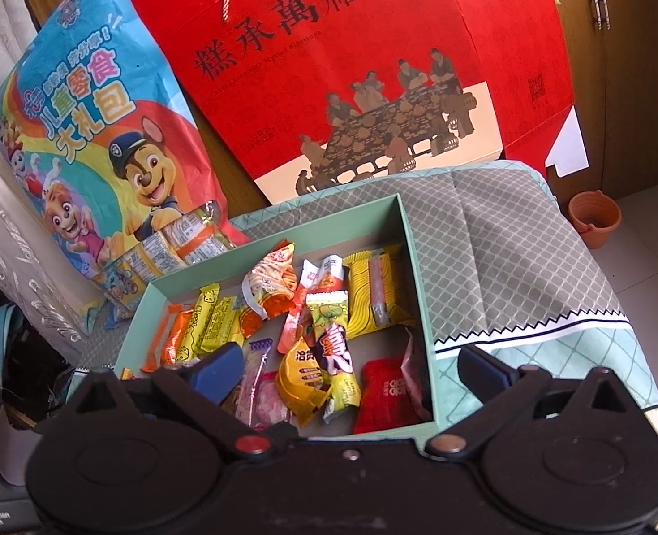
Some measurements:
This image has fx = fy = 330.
The surface at (x=226, y=70) to the surface at (x=133, y=446), how far? Report lengths in cm.
=> 42.2
What distance is there between the surface at (x=230, y=375) and the surface at (x=165, y=130)? Report lengths in cm.
=> 39.8
Which is the more faraway one, the surface at (x=230, y=375) or the surface at (x=133, y=446)?
=> surface at (x=230, y=375)
Which one is closer to the lens, the surface at (x=587, y=435) or the surface at (x=123, y=41), in this image?
=> surface at (x=587, y=435)
Camera distance of the surface at (x=226, y=70)? Report lengths in cm.
=> 35.2
Where along the depth axis is the surface at (x=165, y=130), counting from the camera? Report lengths in cm.
=> 38.5
From this vantage point, how far off is the surface at (x=435, y=268)? Report lengths in cm.
=> 32.6
